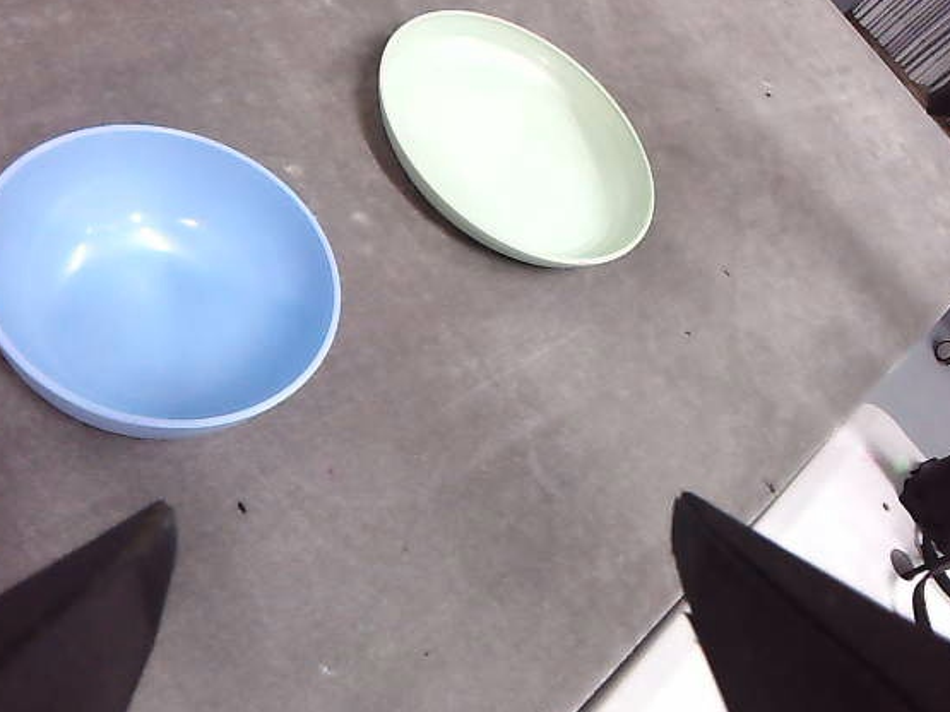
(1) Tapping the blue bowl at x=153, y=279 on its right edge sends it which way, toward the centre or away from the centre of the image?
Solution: away from the centre
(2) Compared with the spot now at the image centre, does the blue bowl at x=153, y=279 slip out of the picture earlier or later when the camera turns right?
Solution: earlier
